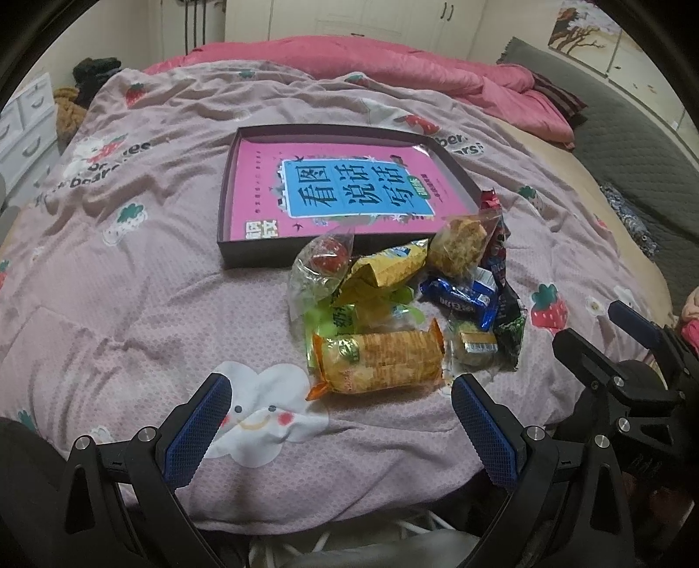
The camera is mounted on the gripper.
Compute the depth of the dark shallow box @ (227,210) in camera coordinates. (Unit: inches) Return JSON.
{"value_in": 9.0}
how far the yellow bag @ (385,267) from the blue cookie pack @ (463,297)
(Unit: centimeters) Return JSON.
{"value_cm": 7.7}
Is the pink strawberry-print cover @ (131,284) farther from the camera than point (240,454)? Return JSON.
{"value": true}
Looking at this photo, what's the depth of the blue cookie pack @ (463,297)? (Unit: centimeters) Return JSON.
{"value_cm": 20.8}
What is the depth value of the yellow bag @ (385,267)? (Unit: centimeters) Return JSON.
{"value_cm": 18.4}
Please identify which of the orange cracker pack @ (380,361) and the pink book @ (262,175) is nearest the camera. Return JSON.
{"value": "orange cracker pack"}
